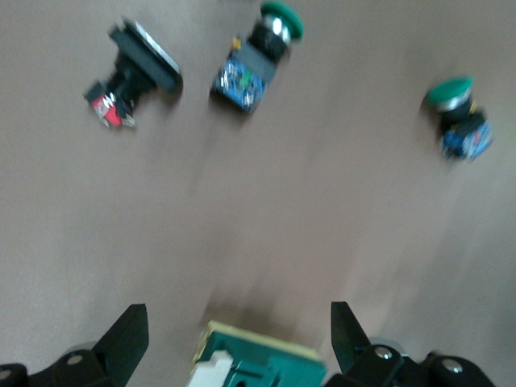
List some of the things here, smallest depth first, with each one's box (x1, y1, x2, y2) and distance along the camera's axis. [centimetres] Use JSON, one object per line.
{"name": "green push button switch", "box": [260, 2, 304, 40], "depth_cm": 22.5}
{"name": "green push button switch", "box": [428, 77, 474, 105], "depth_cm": 28.9}

